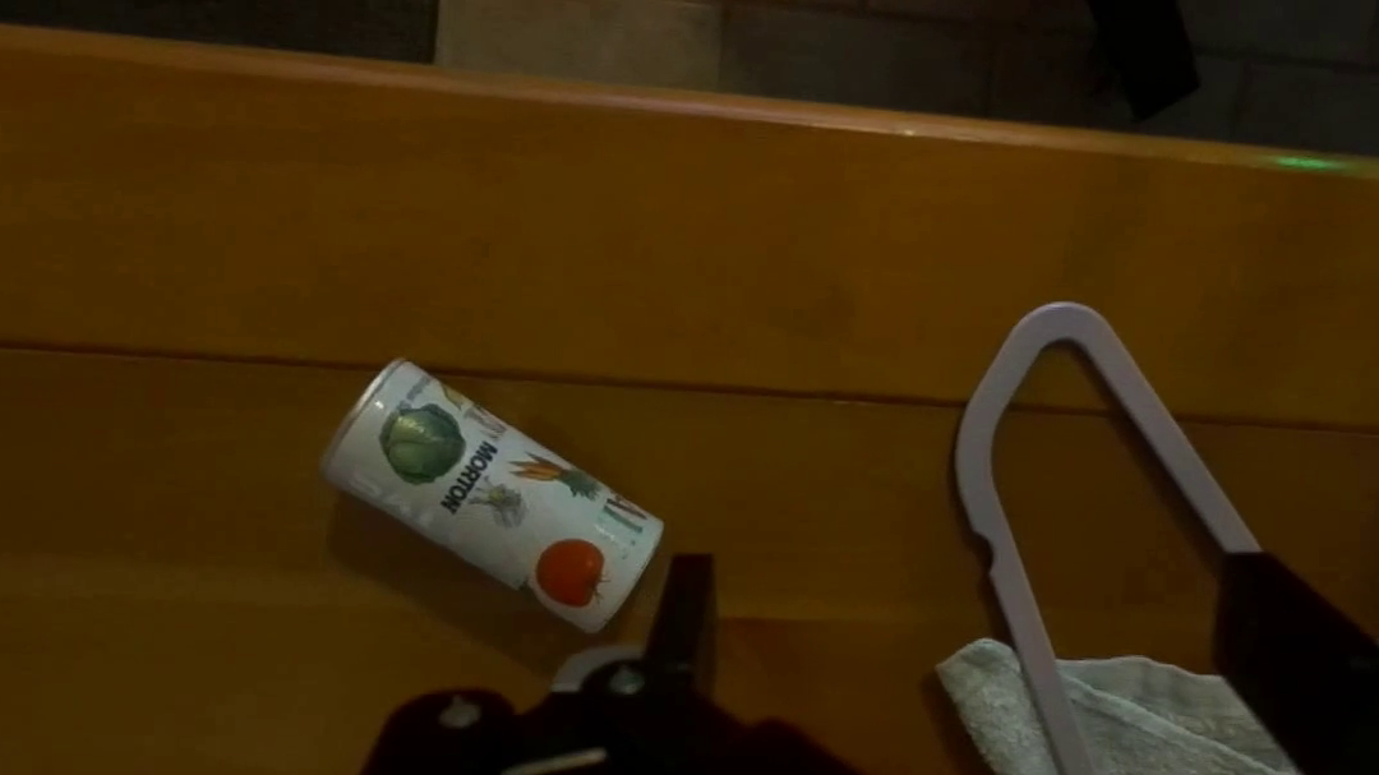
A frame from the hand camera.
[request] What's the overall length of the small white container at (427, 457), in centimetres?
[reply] I make the small white container at (427, 457) about 8.8cm.
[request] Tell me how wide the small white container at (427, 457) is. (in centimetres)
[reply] It's about 3.7cm across.
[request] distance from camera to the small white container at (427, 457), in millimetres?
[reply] The depth is 251mm.
